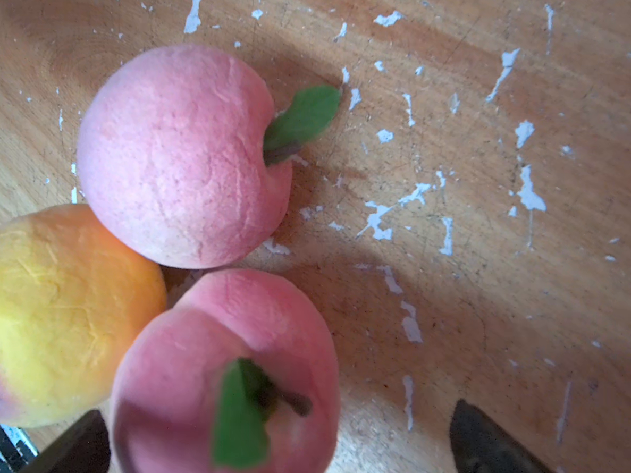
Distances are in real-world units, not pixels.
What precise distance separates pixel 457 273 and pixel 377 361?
1.79 inches

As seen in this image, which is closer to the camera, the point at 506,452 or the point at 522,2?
the point at 506,452

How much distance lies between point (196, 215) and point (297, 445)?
6.3 centimetres

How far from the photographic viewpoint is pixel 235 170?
0.335ft

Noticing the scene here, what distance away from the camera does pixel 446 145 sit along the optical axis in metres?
0.15

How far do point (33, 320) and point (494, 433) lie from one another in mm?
129

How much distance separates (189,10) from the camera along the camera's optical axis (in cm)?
18.2

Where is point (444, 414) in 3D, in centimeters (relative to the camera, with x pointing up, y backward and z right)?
(-6.3, -14.4, 4.8)

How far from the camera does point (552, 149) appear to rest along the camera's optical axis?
5.62 inches

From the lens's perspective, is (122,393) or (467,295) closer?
(122,393)

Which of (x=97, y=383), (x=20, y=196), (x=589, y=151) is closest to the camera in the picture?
(x=97, y=383)

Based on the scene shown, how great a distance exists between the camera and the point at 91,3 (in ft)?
0.65

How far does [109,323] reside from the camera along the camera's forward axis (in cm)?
11.6

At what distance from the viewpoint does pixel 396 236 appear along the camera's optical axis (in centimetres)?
15.2

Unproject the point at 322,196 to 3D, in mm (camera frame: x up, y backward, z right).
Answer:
(17, -160, 2)

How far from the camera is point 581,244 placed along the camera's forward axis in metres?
0.14

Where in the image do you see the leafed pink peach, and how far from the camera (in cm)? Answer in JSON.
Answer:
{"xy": [224, 408], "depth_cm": 8.5}

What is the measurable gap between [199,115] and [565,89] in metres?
0.14
